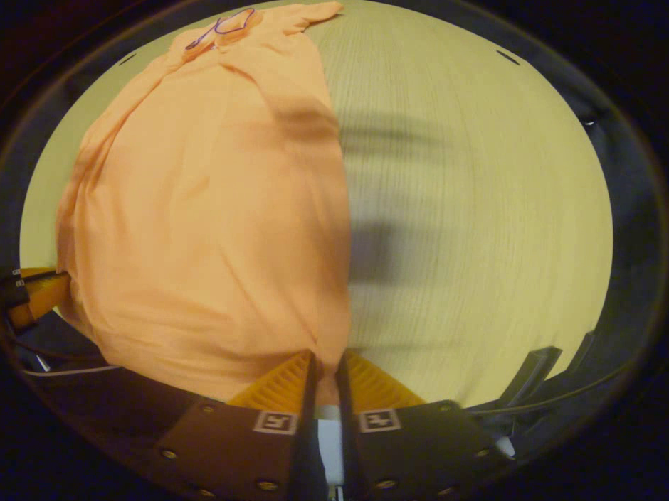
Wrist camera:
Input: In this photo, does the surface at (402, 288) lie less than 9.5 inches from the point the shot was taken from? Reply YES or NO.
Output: YES
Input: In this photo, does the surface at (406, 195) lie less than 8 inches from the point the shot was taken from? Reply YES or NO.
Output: YES
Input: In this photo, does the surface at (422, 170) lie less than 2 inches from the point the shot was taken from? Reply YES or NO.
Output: NO
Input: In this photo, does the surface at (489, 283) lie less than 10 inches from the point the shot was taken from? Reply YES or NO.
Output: YES
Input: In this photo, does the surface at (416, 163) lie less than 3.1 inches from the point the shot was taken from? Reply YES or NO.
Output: NO
